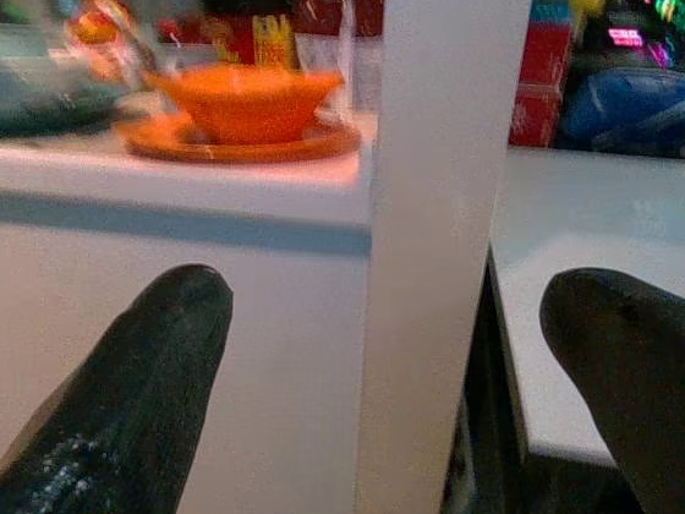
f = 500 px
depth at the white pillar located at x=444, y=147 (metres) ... 0.35
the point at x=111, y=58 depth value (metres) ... 0.73
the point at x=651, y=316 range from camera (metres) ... 0.07
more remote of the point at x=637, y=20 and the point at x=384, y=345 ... point at x=637, y=20
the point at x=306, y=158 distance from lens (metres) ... 0.43
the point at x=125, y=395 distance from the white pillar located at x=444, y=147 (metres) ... 0.31
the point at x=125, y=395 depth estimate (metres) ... 0.06
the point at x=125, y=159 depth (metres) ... 0.41
